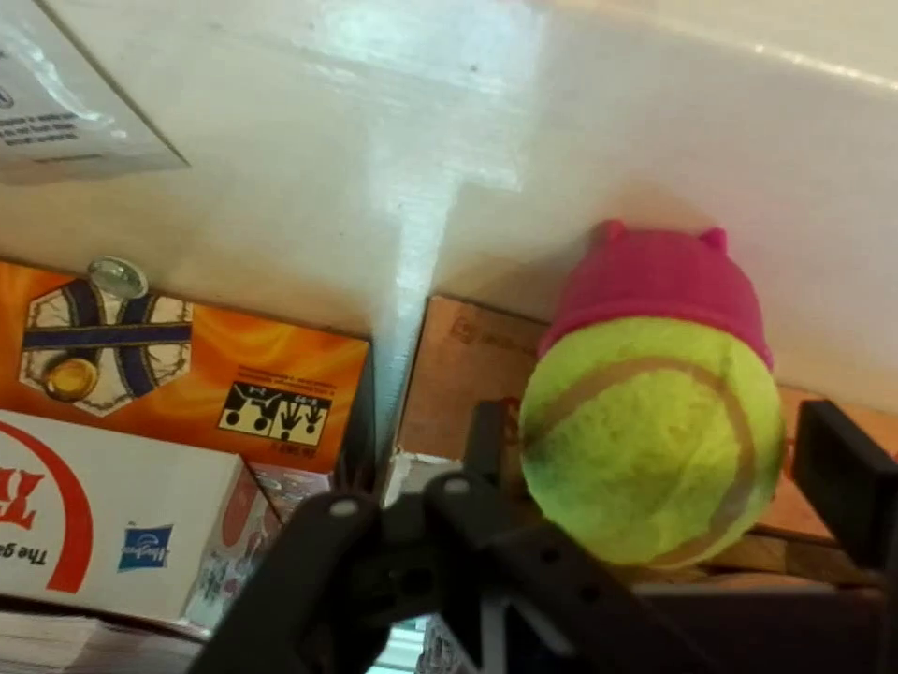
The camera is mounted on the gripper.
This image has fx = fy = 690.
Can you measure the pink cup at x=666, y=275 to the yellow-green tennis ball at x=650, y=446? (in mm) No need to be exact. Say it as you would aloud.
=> Forty-two millimetres
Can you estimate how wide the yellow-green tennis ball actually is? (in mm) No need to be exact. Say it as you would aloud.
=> Sixty-one millimetres
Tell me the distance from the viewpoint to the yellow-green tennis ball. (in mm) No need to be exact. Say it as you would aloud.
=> One hundred fifty-two millimetres
